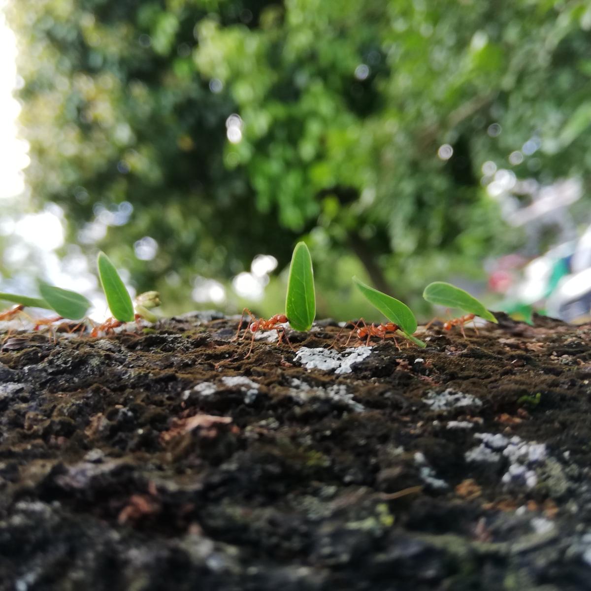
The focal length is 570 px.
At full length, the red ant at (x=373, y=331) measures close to 0.012 m.
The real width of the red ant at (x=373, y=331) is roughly 0.004 m.
